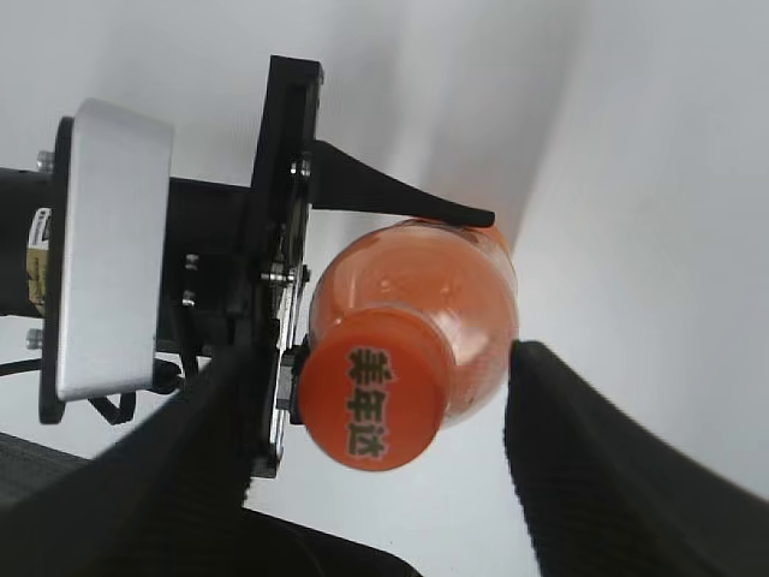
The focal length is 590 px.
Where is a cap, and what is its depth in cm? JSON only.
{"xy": [375, 381], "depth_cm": 11.4}
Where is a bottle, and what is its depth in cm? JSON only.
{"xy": [415, 313], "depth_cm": 12.6}
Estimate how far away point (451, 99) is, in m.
0.34
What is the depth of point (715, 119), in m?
0.31
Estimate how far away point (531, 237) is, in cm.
33.9
